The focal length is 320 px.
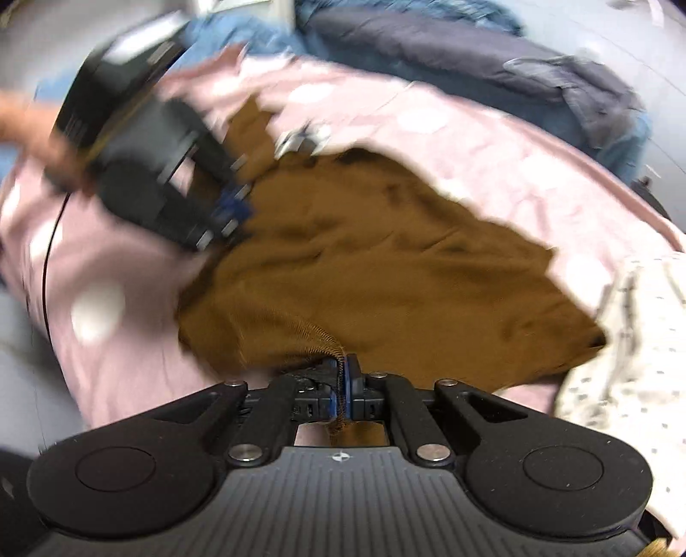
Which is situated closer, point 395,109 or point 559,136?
point 395,109

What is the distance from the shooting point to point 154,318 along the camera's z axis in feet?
0.888

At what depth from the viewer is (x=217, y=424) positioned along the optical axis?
65 millimetres

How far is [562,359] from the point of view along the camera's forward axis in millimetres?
196

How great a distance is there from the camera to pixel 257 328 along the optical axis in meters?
0.197

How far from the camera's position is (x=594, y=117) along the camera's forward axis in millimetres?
539

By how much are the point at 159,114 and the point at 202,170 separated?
0.072 meters

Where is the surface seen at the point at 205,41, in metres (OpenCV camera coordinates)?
(-0.369, -0.649, 0.610)

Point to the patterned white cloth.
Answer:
(634, 342)

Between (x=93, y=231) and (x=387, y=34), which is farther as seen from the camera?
(x=387, y=34)

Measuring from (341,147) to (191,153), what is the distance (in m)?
0.226

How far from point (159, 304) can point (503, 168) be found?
0.473 metres

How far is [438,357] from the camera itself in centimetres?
20.9

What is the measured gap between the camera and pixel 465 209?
0.305 metres

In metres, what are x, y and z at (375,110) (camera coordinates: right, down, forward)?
(0.055, -0.297, 0.487)

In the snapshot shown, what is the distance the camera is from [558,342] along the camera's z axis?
0.203m

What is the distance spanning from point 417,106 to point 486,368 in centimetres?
48.2

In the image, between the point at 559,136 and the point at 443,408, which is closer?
the point at 443,408
